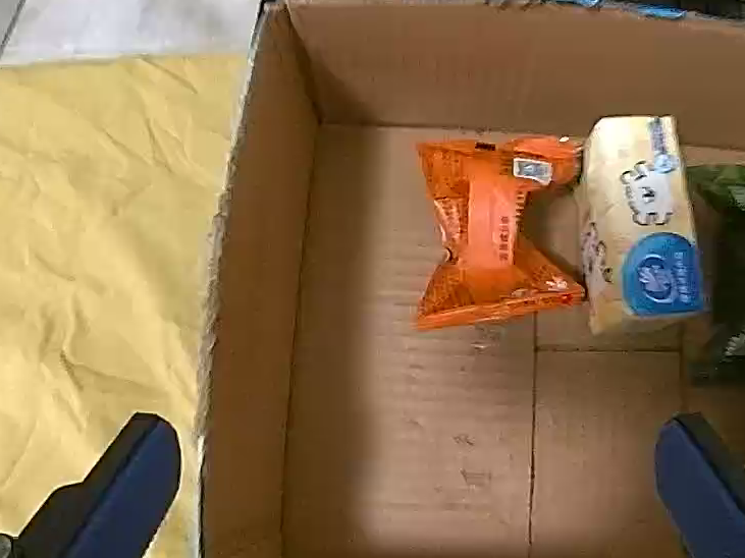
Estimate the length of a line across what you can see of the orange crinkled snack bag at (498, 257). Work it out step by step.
Actual size ≈ 8.1 cm
Edge pixels: (495, 143), (500, 320)
Apparent size = √((500 - 495)² + (320 - 143)²) = 177 px
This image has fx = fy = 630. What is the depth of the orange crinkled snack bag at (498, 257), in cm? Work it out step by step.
Depth = focal length · actual size / apparent size = 630 · 8.1 / 177 = 28.8 cm
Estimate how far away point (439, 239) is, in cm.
31.5
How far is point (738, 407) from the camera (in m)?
0.288
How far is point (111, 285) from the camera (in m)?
0.308
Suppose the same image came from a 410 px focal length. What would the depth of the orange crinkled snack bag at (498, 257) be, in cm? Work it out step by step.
Depth = focal length · actual size / apparent size = 410 · 8.1 / 177 = 18.8 cm
